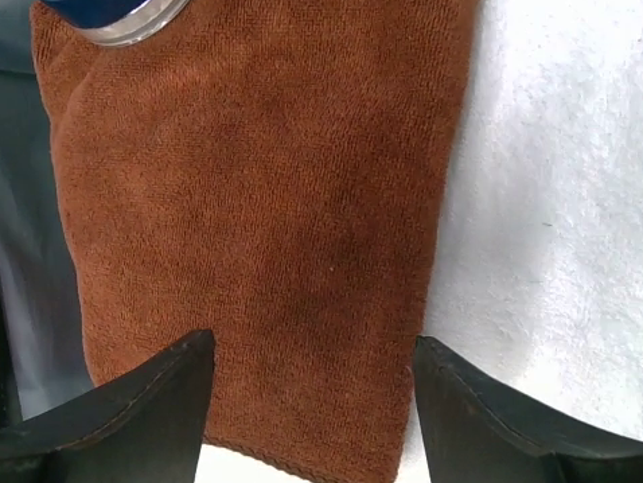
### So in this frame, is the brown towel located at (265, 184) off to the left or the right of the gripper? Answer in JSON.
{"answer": "left"}

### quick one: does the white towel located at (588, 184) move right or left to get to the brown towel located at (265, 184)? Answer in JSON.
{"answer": "left"}

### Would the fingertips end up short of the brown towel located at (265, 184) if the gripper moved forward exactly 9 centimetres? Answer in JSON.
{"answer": false}

